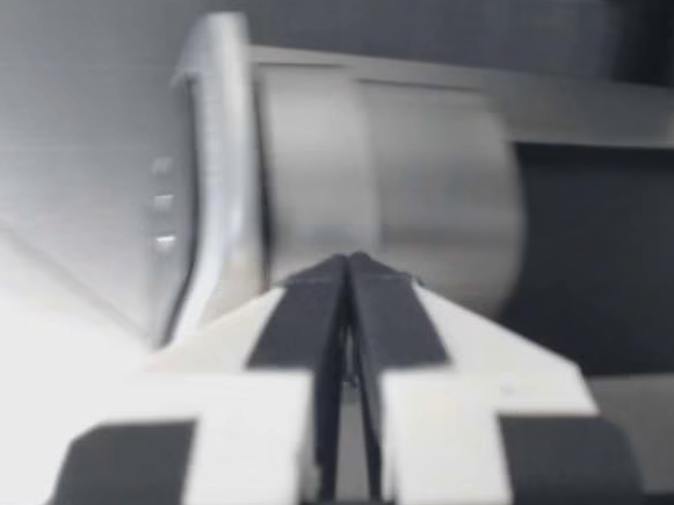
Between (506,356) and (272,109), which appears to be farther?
(272,109)

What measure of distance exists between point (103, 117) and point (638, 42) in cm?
34.4

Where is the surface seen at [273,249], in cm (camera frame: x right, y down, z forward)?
(-1.8, -0.1, 20.8)

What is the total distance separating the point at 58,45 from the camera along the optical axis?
1.408 feet

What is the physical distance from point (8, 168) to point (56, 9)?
103mm

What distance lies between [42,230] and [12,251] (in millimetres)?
24

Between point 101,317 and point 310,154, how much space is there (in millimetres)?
342

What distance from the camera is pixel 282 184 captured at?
211 mm

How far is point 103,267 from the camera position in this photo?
0.50 metres

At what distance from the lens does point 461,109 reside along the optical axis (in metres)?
0.24

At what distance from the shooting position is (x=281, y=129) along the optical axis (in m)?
0.22

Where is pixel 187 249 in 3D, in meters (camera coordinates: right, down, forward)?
(-0.045, -0.001, 0.223)

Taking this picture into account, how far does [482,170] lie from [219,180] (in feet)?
0.28

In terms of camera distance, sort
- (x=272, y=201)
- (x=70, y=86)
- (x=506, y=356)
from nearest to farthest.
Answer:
(x=506, y=356) → (x=272, y=201) → (x=70, y=86)

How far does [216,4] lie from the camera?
43.1 cm

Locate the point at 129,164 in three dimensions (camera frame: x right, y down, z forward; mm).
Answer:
(-131, -56, 468)

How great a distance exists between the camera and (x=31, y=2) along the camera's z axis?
41.6 cm

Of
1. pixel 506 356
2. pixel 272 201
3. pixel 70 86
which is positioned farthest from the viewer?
pixel 70 86

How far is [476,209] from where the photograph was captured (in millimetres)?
233

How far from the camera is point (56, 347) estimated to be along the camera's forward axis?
20.31 inches

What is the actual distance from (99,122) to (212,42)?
0.26m

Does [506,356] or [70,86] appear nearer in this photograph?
[506,356]
